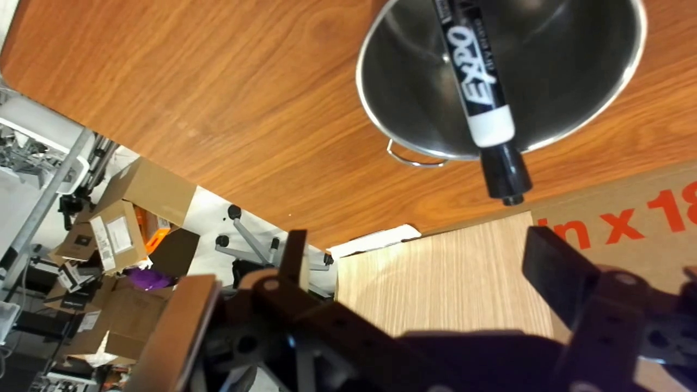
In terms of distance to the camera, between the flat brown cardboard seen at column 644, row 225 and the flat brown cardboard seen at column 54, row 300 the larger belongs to the flat brown cardboard seen at column 54, row 300.
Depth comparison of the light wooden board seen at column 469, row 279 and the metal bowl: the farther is the light wooden board.
